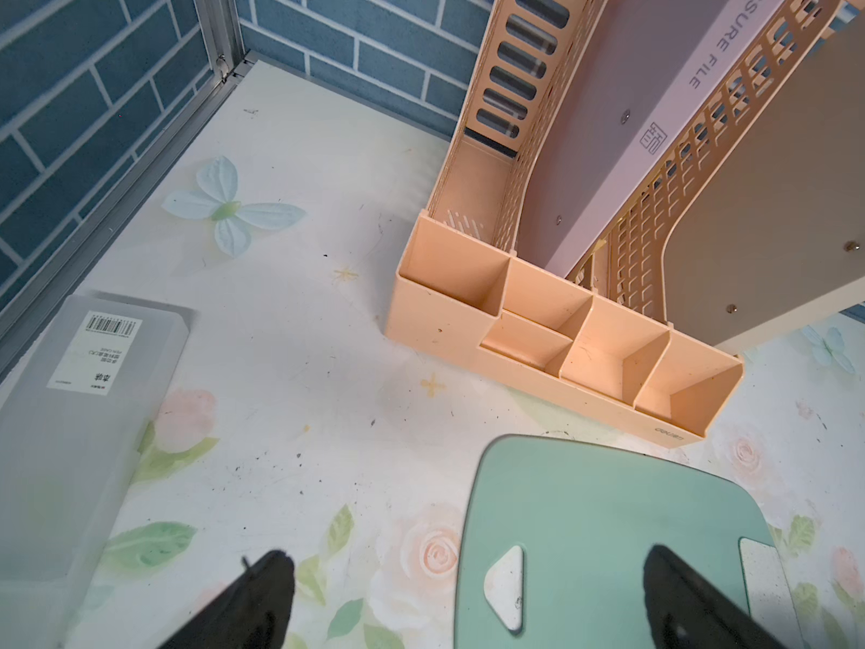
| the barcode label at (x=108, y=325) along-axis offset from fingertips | 7.0 inches. |
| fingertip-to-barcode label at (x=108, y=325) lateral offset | 10.1 inches left. |
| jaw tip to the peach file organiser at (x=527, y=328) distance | 9.5 inches. |
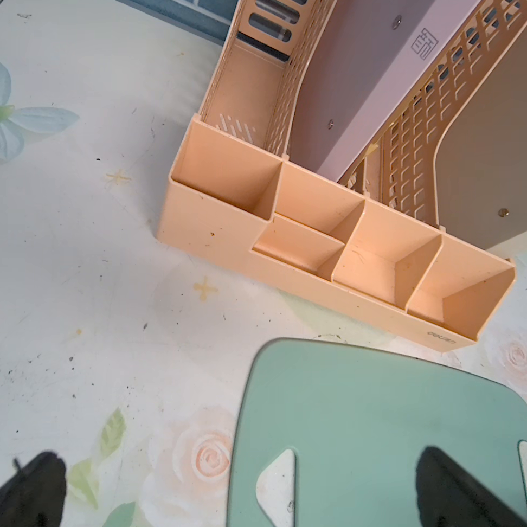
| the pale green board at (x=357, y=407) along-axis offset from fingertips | 7.0 inches. |
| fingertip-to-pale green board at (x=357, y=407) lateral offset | 4.3 inches right. |
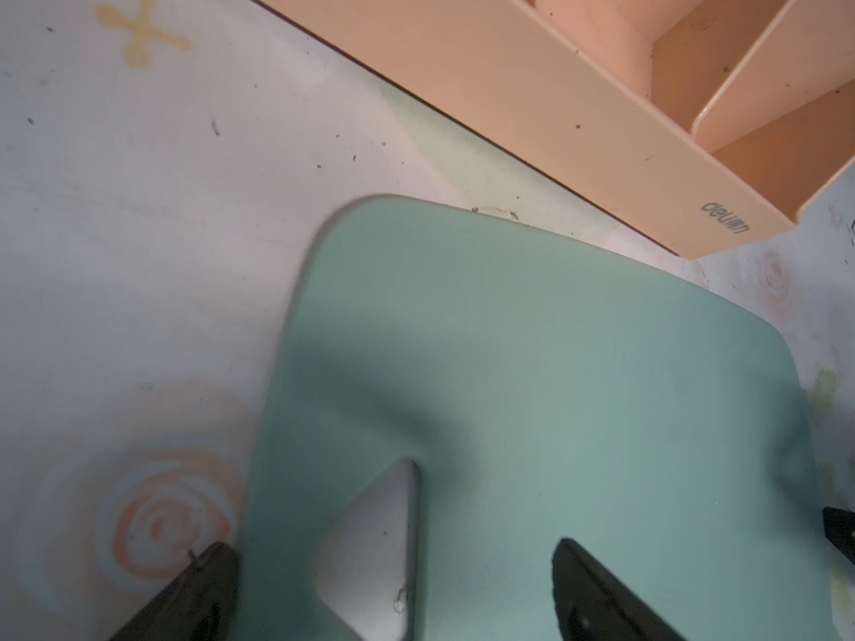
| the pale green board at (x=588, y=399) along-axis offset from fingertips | 2.7 inches. |
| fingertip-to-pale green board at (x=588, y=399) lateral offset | 3.4 inches right. |
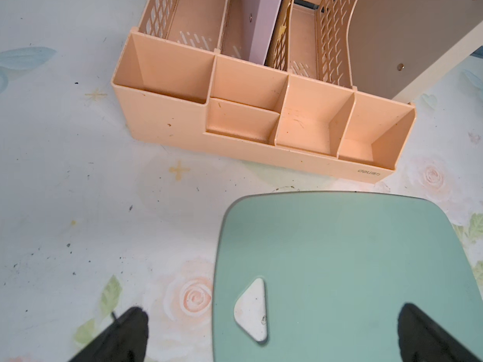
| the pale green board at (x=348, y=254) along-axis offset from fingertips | 6.9 inches. |
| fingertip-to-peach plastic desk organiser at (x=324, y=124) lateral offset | 2.8 inches right. |
